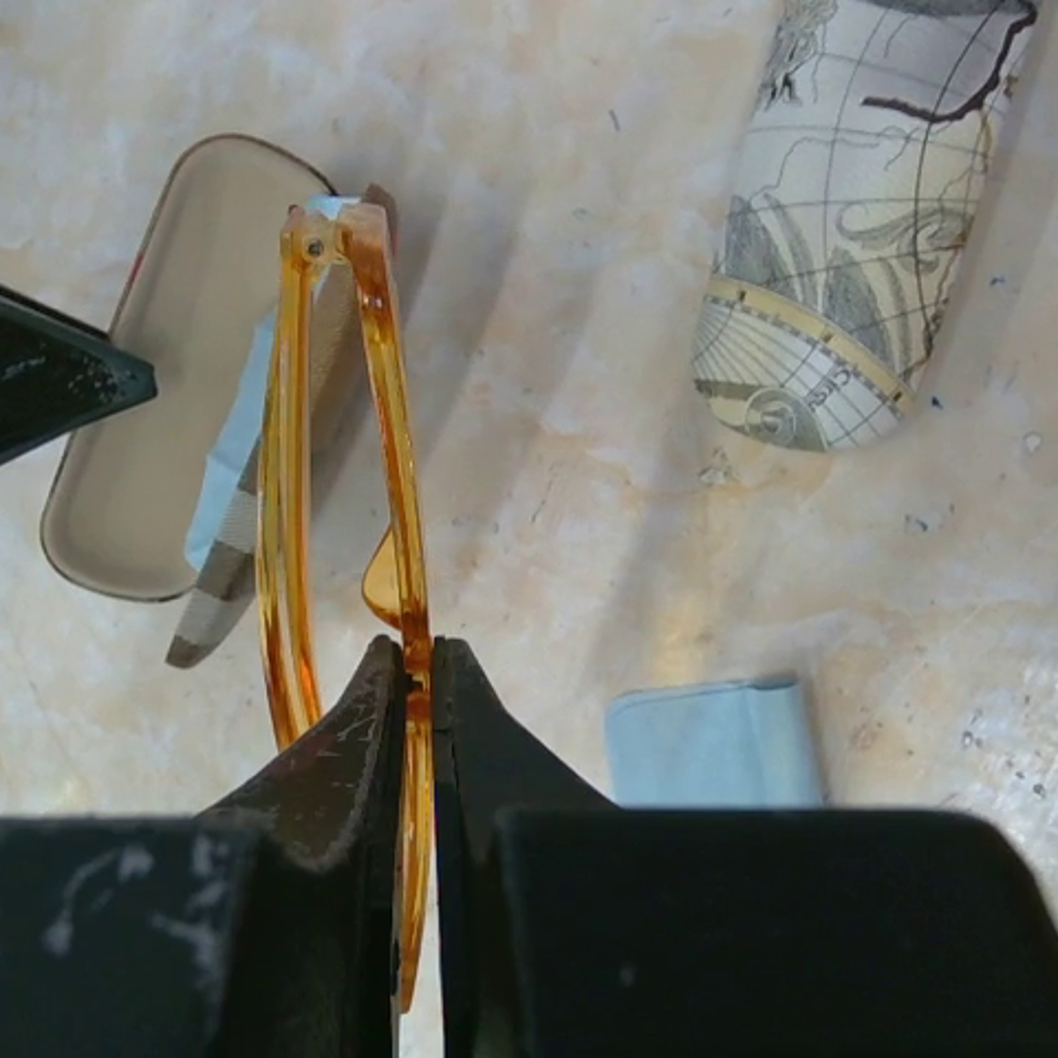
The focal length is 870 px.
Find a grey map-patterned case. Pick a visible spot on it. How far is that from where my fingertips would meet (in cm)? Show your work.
Where the fingertips would meet: pixel (429, 653), depth ≈ 14.9 cm
Grey map-patterned case: pixel (884, 93), depth ≈ 21.0 cm
Forward = object depth - fingertip depth = 21.0 - 14.9 = 6.1 cm
Right of the fingertips ≈ 11.0 cm
Down from the fingertips ≈ -12.9 cm
Total distance = sqrt(forward^2 + right^2 + down^2) = sqrt(6.1^2 + 11.0^2 + (-12.9)^2) = 18.0 cm
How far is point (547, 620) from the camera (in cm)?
29.0
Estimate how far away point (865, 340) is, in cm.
21.7
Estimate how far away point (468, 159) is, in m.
0.299
